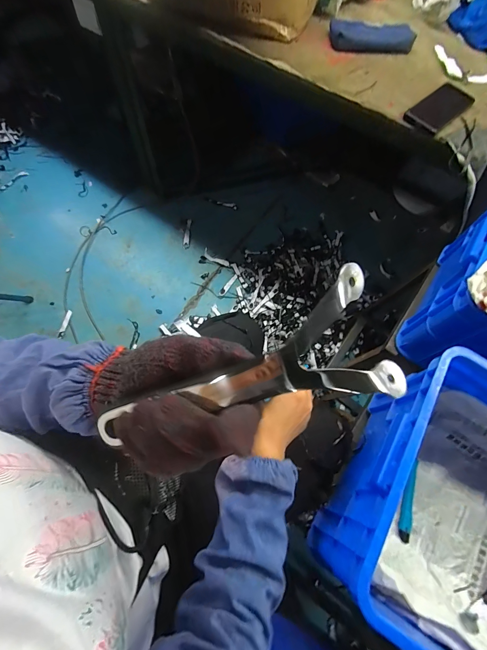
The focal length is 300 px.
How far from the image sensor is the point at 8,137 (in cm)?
149.4

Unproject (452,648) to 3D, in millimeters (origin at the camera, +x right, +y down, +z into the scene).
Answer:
(275, 425, 399)

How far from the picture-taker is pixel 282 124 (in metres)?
1.357

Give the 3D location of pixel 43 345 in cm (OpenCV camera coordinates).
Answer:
(-19.8, 2.0, 30.0)

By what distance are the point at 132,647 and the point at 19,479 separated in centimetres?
27.9

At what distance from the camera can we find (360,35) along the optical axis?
700 millimetres

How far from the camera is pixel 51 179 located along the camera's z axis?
1.445 m

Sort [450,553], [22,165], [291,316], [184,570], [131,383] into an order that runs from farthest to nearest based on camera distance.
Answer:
[22,165]
[291,316]
[450,553]
[184,570]
[131,383]

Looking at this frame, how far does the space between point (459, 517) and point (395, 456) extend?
0.751ft

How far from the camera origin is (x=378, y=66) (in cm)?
69.6

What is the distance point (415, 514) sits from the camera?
1.591ft

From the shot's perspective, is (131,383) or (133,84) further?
(133,84)

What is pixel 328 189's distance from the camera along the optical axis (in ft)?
4.875

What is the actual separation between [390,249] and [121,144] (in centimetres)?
149.4

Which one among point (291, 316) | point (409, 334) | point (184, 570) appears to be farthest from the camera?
point (291, 316)

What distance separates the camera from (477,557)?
473 mm

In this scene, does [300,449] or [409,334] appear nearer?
[300,449]

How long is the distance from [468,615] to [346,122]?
1.573 meters

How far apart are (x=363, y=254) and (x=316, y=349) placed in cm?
60.9

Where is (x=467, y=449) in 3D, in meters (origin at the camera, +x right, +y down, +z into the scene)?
(0.383, 0.212, 0.518)

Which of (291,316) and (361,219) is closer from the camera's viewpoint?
(291,316)

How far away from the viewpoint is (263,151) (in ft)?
4.841

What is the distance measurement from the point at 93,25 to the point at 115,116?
617 mm
